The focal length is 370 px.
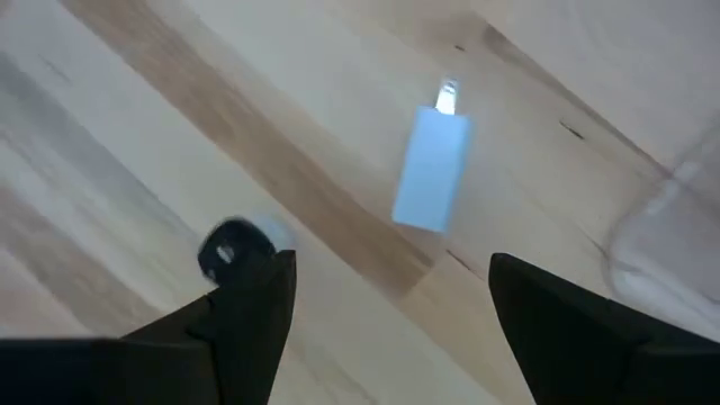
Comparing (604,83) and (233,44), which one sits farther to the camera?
(233,44)

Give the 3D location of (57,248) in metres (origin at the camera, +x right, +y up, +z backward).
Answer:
(-0.178, -0.026, -0.215)

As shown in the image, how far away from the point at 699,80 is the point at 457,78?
0.11 meters

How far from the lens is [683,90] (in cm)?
16.4

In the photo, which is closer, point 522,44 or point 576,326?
point 576,326

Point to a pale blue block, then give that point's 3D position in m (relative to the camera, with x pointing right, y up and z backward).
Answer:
(433, 169), at (0.029, 0.014, -0.147)

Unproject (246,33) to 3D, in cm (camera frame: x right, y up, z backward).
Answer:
(-6.0, 9.0, -19.2)

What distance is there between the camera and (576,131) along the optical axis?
17.2 centimetres

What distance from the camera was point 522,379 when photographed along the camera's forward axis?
18.1 centimetres

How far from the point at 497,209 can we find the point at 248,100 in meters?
0.14

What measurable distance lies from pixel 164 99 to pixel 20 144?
0.10 metres

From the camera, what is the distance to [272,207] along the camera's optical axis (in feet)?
0.64

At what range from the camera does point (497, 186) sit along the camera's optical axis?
17.8cm

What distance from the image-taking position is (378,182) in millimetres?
186

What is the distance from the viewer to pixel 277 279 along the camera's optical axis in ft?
0.28

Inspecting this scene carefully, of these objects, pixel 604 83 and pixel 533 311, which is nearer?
pixel 533 311

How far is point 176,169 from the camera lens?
202 mm

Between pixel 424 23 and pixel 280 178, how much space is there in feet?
0.35
